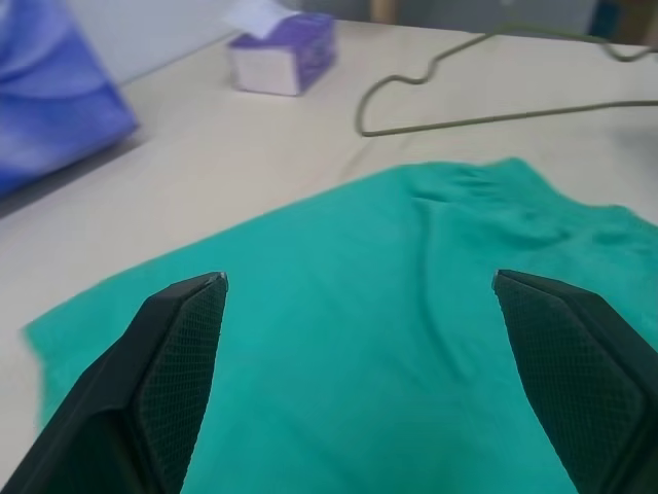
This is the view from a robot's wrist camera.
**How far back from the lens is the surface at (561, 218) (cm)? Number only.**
27

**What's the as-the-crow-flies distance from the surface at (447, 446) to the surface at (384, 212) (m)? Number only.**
0.16

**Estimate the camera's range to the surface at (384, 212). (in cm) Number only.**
30

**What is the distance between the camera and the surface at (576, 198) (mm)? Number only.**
301

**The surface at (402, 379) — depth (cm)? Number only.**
21

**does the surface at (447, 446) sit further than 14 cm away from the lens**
yep

